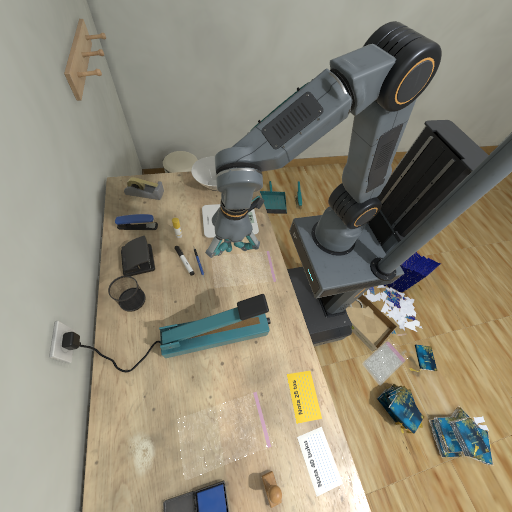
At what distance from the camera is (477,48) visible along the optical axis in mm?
1959

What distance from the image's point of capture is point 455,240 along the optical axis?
2.232 metres

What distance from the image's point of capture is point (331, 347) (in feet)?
5.281

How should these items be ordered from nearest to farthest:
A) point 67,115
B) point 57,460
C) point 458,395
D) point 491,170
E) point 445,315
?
point 491,170, point 57,460, point 67,115, point 458,395, point 445,315

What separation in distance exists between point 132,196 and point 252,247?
0.719 meters

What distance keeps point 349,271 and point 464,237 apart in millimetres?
2108

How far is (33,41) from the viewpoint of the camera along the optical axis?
0.696 m

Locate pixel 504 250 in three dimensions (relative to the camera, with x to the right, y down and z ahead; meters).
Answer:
(2.198, -0.049, 2.235)

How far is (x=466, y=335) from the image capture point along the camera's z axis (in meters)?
1.760

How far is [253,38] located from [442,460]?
8.708ft

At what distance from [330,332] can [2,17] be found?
5.348 ft

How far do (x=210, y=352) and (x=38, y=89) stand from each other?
2.879 ft

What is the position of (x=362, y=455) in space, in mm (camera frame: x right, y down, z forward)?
(560, 1049, 1328)

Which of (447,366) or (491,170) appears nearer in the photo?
(491,170)

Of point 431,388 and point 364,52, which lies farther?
point 431,388

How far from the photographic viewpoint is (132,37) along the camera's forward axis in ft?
4.671

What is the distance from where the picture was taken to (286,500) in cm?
61.9

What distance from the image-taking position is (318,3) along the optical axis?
149.6 centimetres

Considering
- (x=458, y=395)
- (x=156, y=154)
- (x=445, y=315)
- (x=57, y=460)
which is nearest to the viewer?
(x=57, y=460)

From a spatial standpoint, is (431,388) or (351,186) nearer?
(351,186)

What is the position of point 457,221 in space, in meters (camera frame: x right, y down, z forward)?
(1.886, -0.323, 2.365)

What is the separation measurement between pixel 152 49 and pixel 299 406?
1961mm

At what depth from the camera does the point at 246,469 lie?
25.26 inches
